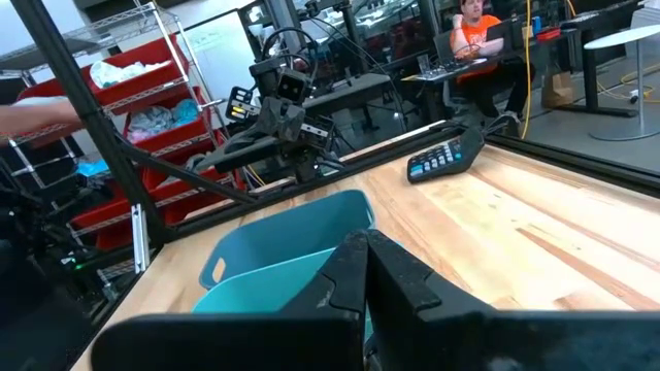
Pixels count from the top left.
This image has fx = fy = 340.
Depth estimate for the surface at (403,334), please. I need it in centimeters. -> Somewhere near 6.5 cm.
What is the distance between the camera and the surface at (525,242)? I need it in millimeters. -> That's 367 mm.
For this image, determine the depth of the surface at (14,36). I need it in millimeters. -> Approximately 2014 mm.
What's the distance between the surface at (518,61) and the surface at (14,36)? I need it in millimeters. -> My estimate is 3613 mm.
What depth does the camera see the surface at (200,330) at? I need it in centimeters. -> It's about 3.4 cm away.
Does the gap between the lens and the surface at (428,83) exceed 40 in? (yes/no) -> yes
